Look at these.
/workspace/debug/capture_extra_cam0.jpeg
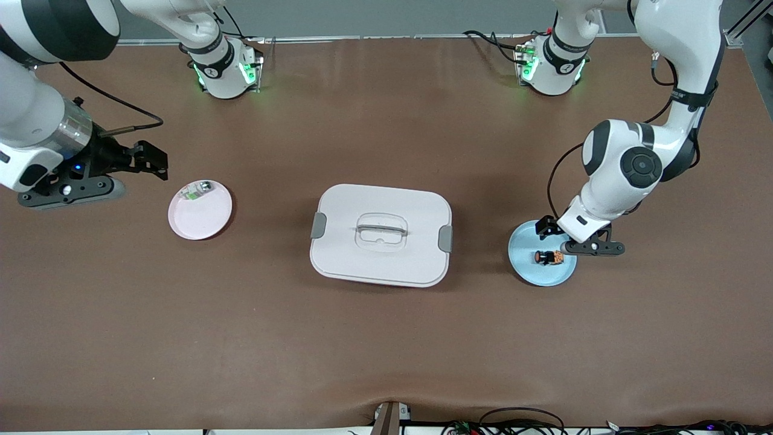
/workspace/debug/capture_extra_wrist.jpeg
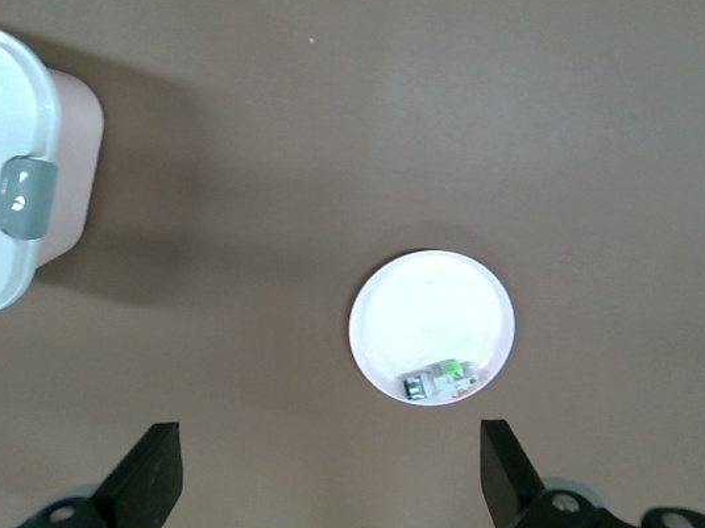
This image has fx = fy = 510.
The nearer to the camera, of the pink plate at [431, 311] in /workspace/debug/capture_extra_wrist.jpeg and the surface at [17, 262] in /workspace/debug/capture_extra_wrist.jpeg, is the surface at [17, 262] in /workspace/debug/capture_extra_wrist.jpeg.
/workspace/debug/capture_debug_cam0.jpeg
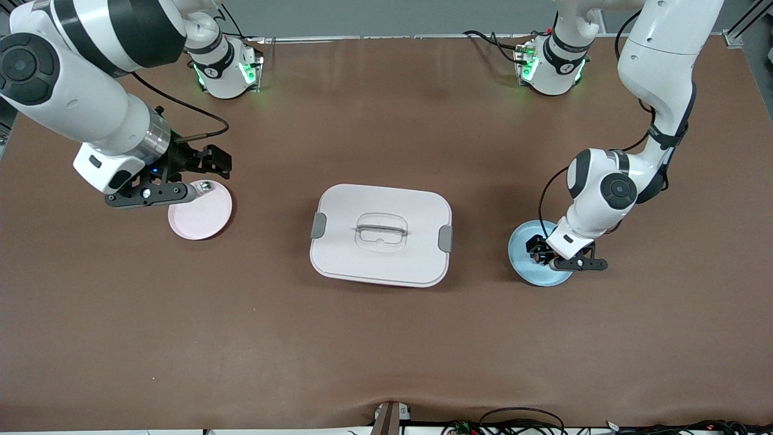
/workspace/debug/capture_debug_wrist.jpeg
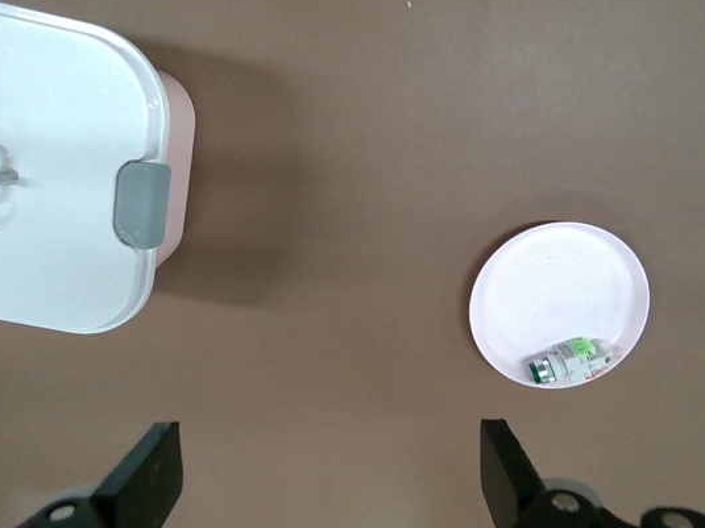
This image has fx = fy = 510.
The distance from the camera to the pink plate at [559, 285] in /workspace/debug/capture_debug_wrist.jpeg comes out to 53.4 cm.
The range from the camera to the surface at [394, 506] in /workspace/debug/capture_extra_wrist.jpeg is 64.8 cm.
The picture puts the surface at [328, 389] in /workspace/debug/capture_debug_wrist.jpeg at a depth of 58.8 cm.
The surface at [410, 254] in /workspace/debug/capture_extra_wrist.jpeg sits 55.4 cm from the camera.
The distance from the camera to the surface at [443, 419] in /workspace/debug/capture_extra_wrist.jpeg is 61.8 cm.
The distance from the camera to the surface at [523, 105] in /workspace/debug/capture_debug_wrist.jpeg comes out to 48.9 cm.
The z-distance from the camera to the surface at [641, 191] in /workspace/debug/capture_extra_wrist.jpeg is 55.0 cm.
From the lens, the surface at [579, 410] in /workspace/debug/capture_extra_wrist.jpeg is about 61.3 cm away.
